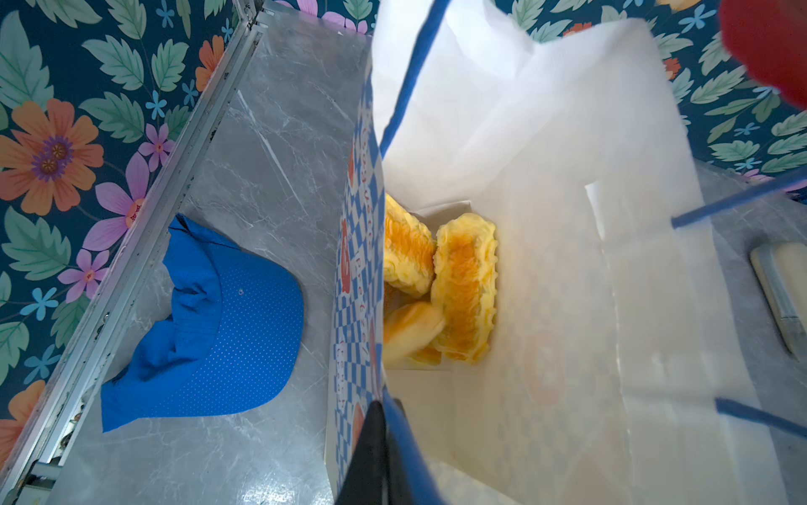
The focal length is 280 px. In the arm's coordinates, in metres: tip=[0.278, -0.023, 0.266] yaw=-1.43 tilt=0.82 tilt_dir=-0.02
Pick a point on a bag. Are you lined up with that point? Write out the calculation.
Bag: pixel (542, 134)
Going straight down, the gripper lands at: (386, 418)
Gap right in the picture ≈ 0.103 m
Gap up in the picture ≈ 0.143 m
Picture right, in the arm's axes = (cos(yaw), sin(yaw)) = (cos(-1.43), sin(-1.43)) = (0.140, -0.990)
Picture up, in the arm's axes = (-sin(yaw), cos(yaw)) = (0.990, 0.140)
Move = gap right × picture right + gap up × picture up = 0.103 × (0.140, -0.990) + 0.143 × (0.990, 0.140) = (0.156, -0.082) m
Goal = tip + move = (0.278, -0.023) + (0.156, -0.082) = (0.434, -0.105) m
Length of the move = √(0.156² + (-0.082)²) = 0.176 m
Lined up (within 0.02 m)? 0.176 ≥ 0.02, so no
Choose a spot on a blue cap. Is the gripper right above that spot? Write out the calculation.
Blue cap: pixel (214, 358)
Going straight down, the gripper lands at: (386, 418)
Gap right in the picture ≈ -0.136 m
Gap up in the picture ≈ 0.020 m
Picture right, in the arm's axes = (cos(yaw), sin(yaw)) = (cos(-1.43), sin(-1.43)) = (0.140, -0.990)
Picture up, in the arm's axes = (-sin(yaw), cos(yaw)) = (0.990, 0.140)
Move = gap right × picture right + gap up × picture up = -0.136 × (0.140, -0.990) + 0.020 × (0.990, 0.140) = (0.001, 0.137) m
Goal = tip + move = (0.278, -0.023) + (0.001, 0.137) = (0.279, 0.114) m
Length of the move = √(0.001² + 0.137²) = 0.137 m
Lined up (within 0.02 m)? 0.137 ≥ 0.02, so no
